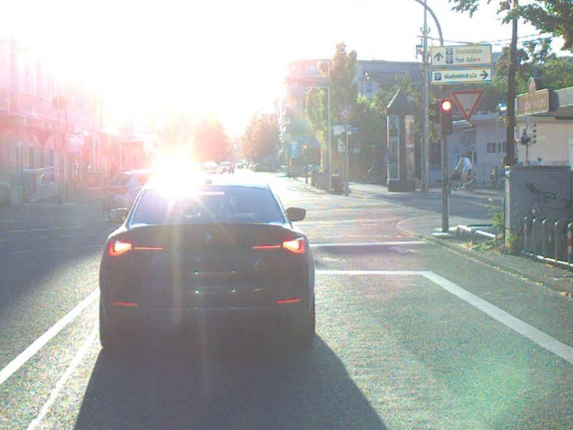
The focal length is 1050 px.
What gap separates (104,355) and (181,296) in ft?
3.21

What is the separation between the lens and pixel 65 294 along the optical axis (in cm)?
1342

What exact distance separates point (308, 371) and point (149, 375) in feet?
3.98

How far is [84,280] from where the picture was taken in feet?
50.0

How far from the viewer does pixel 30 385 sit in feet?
25.3

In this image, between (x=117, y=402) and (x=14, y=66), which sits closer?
(x=117, y=402)

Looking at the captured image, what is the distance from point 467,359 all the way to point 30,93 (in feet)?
146

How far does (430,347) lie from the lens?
367 inches

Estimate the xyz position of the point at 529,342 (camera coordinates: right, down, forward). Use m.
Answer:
(2.17, 1.09, 9.39)

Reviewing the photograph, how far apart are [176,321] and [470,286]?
6.59m

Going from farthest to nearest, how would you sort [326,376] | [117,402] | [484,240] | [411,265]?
[484,240], [411,265], [326,376], [117,402]

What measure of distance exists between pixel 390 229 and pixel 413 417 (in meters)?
20.1

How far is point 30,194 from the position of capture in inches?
1937

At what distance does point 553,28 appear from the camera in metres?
19.3

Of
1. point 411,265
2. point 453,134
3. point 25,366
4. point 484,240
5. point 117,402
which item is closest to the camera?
point 117,402

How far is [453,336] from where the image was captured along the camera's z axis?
977cm

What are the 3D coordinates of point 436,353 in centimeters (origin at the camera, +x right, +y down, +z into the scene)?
(126, 111, 884)

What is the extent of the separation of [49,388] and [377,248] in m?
13.5

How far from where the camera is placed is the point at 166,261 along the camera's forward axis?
8396mm

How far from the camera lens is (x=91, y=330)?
10296mm

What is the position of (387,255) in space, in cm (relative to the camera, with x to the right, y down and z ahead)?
(181, 69, 1890)

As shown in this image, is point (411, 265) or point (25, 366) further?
point (411, 265)

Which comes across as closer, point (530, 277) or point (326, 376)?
point (326, 376)
